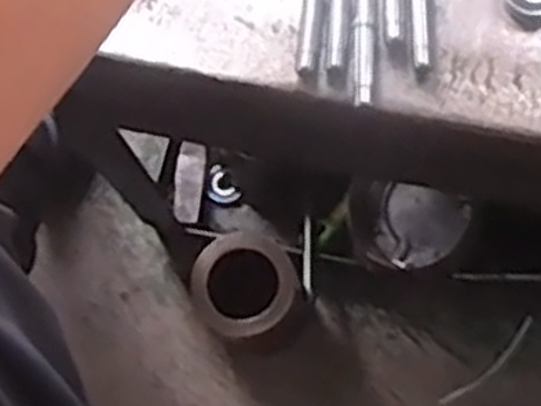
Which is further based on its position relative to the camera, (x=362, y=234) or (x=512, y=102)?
(x=362, y=234)

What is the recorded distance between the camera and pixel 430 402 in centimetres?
90.4

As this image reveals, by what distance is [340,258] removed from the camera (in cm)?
91.6

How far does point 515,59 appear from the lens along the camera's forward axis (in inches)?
20.63

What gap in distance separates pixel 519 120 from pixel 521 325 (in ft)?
1.432

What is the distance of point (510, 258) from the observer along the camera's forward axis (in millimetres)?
897

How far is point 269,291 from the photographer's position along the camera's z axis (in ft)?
2.663

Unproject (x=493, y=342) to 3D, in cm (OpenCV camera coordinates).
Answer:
(21.0, 13.1, 90.2)

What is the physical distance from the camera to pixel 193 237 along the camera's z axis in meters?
0.933

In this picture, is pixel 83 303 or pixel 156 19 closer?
pixel 156 19

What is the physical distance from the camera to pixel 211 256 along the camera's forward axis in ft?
2.692

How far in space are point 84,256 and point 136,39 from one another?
1.517ft

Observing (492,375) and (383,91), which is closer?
(383,91)

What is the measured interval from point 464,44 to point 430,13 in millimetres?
26

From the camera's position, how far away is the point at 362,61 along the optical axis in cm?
52.0

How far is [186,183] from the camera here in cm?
94.4

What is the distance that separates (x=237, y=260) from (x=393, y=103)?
1.075ft

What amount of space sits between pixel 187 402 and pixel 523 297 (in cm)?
33.5

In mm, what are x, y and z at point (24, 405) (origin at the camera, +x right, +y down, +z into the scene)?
(-129, 106, 526)

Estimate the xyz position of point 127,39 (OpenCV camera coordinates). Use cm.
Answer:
(-7.9, -9.1, 54.6)

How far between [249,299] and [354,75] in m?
0.338
